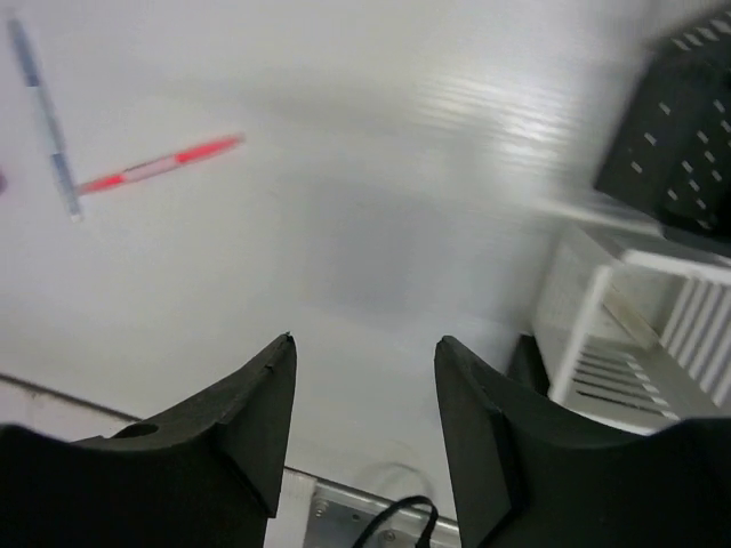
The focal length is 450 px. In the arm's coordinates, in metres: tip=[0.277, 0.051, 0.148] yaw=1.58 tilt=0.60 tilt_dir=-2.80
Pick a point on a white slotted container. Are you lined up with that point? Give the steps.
White slotted container: pixel (633, 314)
Where the gripper would land if lowered vertically: (421, 241)
Error right in the image: about 0.139 m
Error up in the image: about -0.041 m
Image right, in the arm's axes = (cos(yaw), sin(yaw)) = (cos(1.58), sin(1.58)) = (-0.009, 1.000)
Image up, in the arm's axes = (-sin(yaw), cos(yaw)) = (-1.000, -0.009)
Move = error right * image right + error up * image up = 0.139 * (-0.009, 1.000) + (-0.041) * (-1.000, -0.009) = (0.040, 0.139) m
Target = tip + move = (0.277, 0.051) + (0.040, 0.139) = (0.317, 0.190) m
Length of the move = sqrt(0.040^2 + 0.139^2) = 0.145 m
Lined up (within 0.02 m)? 0.145 >= 0.02, so no
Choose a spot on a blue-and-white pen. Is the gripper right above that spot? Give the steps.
Blue-and-white pen: pixel (21, 46)
Where the gripper would land if lowered vertically: (421, 241)
Error right in the image: about -0.293 m
Error up in the image: about 0.133 m
Image right, in the arm's axes = (cos(yaw), sin(yaw)) = (cos(1.58), sin(1.58)) = (-0.009, 1.000)
Image up, in the arm's axes = (-sin(yaw), cos(yaw)) = (-1.000, -0.009)
Move = error right * image right + error up * image up = -0.293 * (-0.009, 1.000) + 0.133 * (-1.000, -0.009) = (-0.130, -0.294) m
Target = tip + move = (0.277, 0.051) + (-0.130, -0.294) = (0.147, -0.243) m
Length of the move = sqrt((-0.130)^2 + (-0.294)^2) = 0.321 m
Lined up (within 0.02 m)? 0.321 >= 0.02, so no
